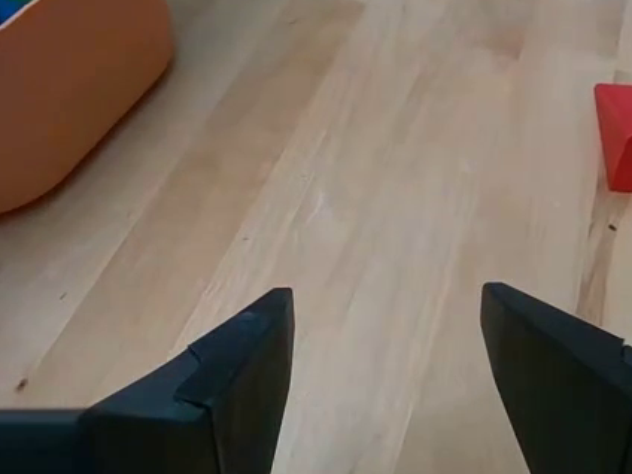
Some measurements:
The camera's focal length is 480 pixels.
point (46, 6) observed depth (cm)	18.3
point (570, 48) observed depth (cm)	24.6
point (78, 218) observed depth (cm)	22.5
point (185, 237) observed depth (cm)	21.4
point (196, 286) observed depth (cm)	20.1
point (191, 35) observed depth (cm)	28.5
